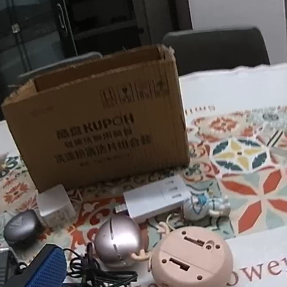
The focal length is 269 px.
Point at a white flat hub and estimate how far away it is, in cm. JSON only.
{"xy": [157, 202], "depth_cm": 30.5}
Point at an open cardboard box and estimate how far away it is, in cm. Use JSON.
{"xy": [102, 126], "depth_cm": 32.2}
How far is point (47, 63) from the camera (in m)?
1.522
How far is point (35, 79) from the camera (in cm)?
39.9
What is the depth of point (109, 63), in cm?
41.3
